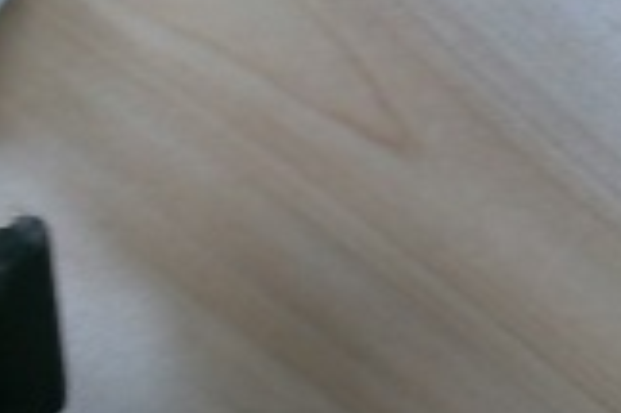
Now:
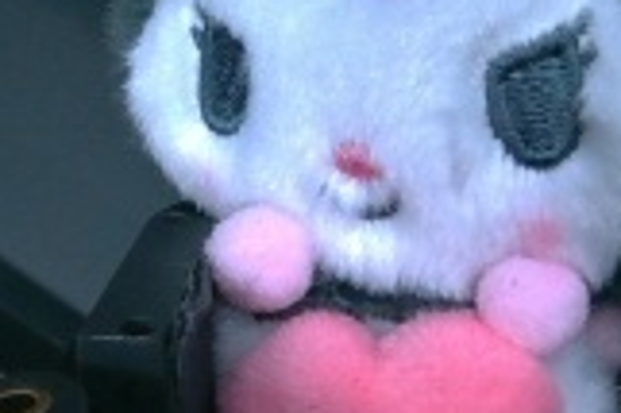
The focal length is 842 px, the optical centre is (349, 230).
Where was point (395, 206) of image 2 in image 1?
out of view
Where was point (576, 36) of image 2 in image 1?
out of view
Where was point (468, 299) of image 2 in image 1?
out of view
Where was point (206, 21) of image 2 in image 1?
out of view
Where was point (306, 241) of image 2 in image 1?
out of view
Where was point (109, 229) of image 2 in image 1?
out of view
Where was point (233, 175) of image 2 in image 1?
out of view
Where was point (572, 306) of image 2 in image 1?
out of view
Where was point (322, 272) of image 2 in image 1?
out of view
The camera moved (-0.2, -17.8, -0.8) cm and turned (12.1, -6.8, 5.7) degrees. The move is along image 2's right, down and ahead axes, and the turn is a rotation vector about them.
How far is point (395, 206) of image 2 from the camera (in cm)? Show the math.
In image 1: out of view, so can't triangulate
Depth ≈ 6.5 cm
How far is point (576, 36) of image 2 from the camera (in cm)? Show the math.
In image 1: out of view, so can't triangulate
Depth ≈ 5.9 cm
